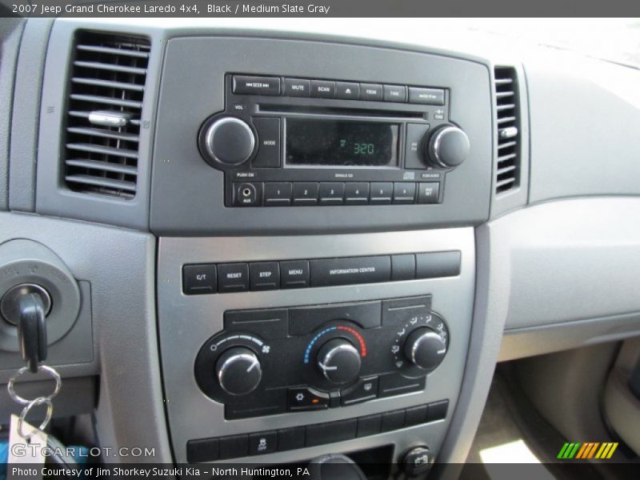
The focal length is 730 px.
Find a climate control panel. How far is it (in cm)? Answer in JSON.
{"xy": [322, 355], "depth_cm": 54.0}
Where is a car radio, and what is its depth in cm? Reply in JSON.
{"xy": [332, 143], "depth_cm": 51.3}
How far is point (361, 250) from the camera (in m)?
0.54
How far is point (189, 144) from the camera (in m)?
0.48
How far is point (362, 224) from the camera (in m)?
0.53
